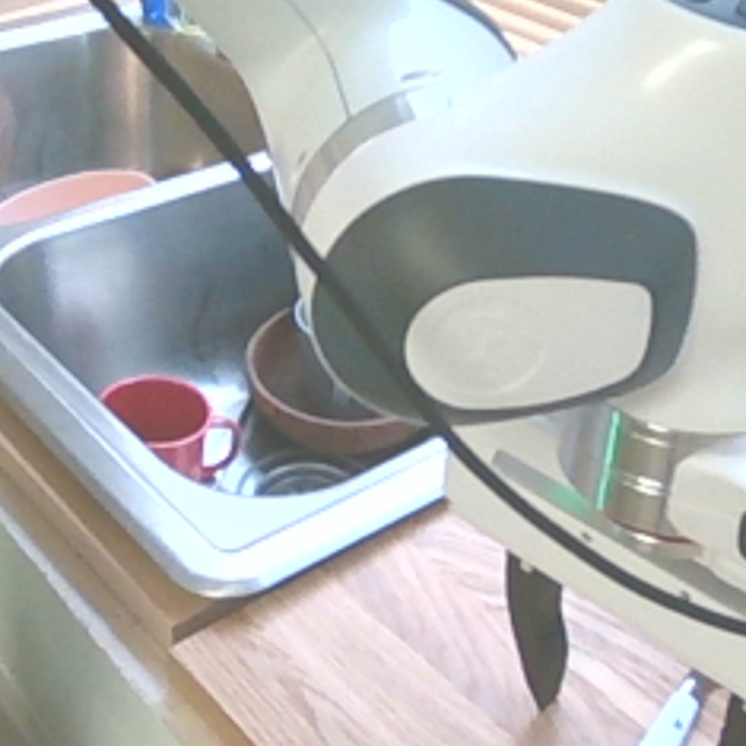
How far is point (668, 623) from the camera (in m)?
0.47
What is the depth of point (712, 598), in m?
0.45
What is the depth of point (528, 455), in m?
0.49
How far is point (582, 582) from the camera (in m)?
0.50
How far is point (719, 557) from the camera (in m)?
0.42
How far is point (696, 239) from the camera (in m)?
0.35
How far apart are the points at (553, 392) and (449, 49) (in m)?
0.12
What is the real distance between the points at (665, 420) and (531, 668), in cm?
20.5
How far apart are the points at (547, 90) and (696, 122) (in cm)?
4.1
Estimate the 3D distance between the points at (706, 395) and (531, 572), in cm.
16.6
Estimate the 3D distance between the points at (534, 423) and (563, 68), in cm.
16.9
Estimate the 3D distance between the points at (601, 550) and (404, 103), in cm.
20.4
